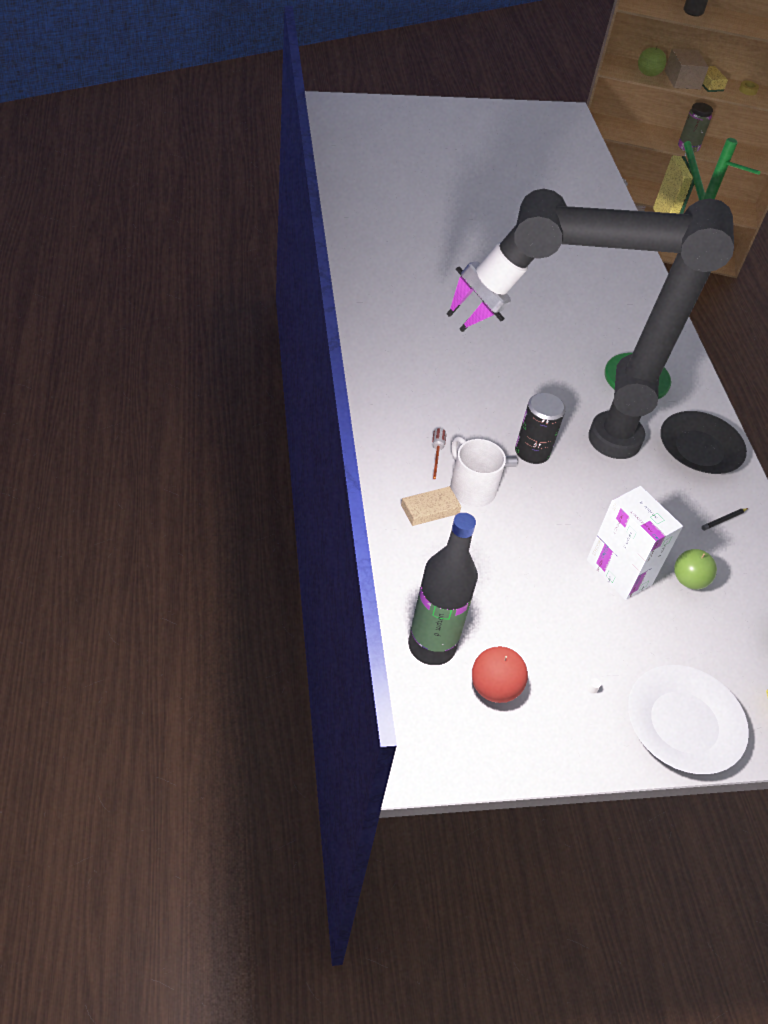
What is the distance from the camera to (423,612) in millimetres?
1448

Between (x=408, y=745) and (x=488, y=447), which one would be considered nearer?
(x=408, y=745)

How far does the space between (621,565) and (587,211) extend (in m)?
0.562

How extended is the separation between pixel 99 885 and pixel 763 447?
83.46 inches

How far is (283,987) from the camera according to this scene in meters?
1.845

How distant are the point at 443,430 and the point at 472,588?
0.498 meters

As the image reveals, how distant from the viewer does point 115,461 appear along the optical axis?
2618 mm

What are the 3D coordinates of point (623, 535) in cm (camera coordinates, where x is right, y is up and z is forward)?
(37.8, -3.7, 158.7)

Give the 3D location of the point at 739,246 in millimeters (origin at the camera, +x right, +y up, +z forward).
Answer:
(1230, 919, 3481)

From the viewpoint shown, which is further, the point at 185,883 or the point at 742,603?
the point at 185,883

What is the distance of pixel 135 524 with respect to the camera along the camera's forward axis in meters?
2.493

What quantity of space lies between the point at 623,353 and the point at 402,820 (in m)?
1.056

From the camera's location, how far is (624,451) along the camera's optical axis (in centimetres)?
183.8

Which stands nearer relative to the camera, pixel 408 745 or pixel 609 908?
pixel 408 745

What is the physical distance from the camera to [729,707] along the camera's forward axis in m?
1.522

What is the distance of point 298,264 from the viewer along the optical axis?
222.7cm

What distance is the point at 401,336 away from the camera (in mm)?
2017
